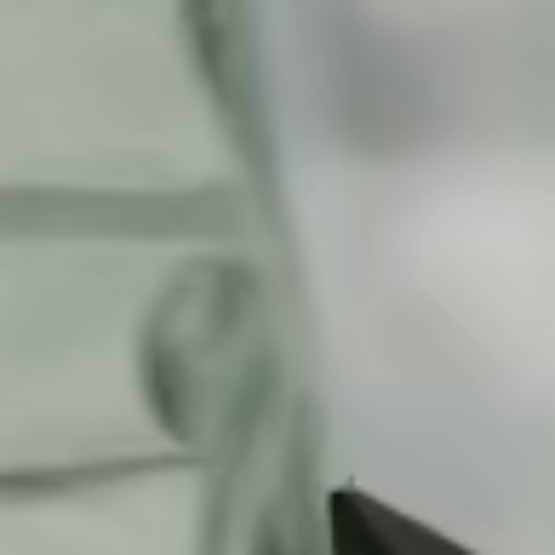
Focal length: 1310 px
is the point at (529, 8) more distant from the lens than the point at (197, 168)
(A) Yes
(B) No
(B) No
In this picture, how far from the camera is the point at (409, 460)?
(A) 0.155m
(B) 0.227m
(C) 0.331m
(B) 0.227m
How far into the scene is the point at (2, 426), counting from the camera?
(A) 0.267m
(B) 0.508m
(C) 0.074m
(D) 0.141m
(A) 0.267m
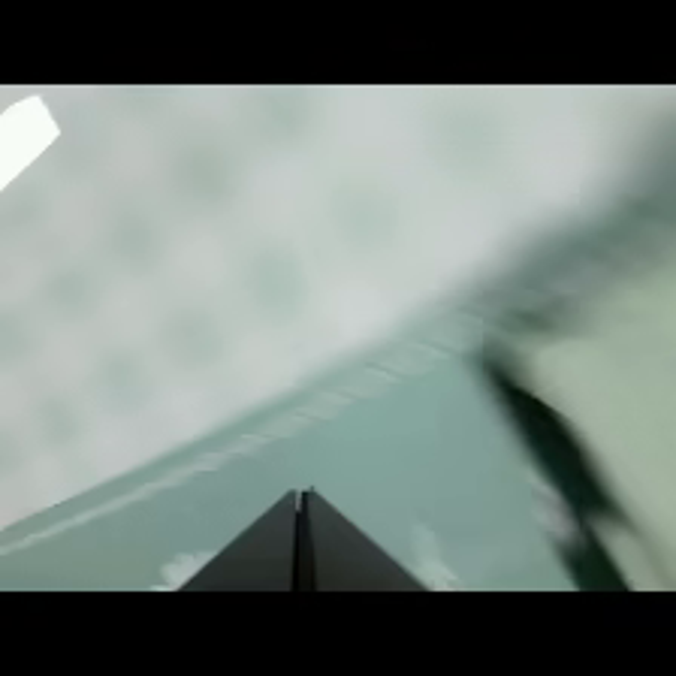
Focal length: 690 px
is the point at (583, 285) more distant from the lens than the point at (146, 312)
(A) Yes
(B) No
(B) No
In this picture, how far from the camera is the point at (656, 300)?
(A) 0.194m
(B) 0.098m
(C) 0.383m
(C) 0.383m
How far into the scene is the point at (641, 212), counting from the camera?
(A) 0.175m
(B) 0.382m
(B) 0.382m
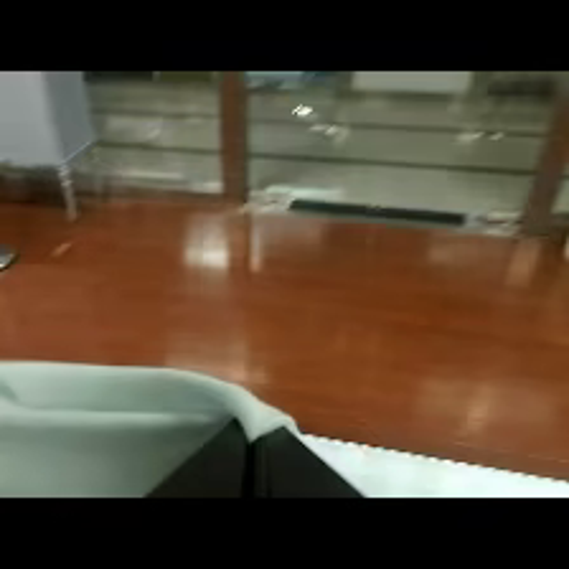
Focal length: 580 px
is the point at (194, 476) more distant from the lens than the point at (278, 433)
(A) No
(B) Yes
(A) No
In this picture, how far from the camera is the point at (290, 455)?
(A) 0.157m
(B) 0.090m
(A) 0.157m
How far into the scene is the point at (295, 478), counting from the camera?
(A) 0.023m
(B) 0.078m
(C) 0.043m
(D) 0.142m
(D) 0.142m
